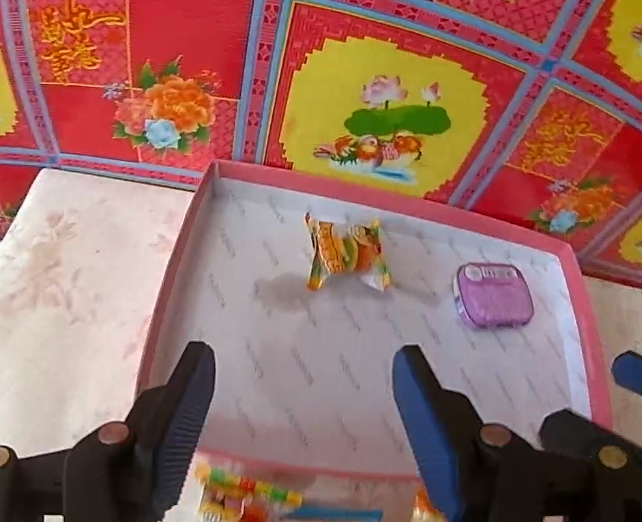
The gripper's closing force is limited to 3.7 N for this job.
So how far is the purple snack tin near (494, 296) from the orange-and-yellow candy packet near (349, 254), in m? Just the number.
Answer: 0.103
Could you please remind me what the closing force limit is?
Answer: 3.7 N
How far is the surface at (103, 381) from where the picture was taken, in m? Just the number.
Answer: 0.192
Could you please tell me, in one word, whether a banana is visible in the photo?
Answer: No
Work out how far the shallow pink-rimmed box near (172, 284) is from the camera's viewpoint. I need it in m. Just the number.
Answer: 0.211
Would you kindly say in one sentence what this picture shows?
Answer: A gripper's two black and blue jaws are near a shallow pink-rimmed box holding a wrapped candy and a small purple container.
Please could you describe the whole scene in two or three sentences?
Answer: A shallow box with a pink rim and a pale patterned inside sits on a light surface, holding a wrapped candy and a small purple container. Behind it is a bright red and yellow covering decorated with flowers and birds. The jaws of a gripper and some colorful wrappers appear near the bottom.
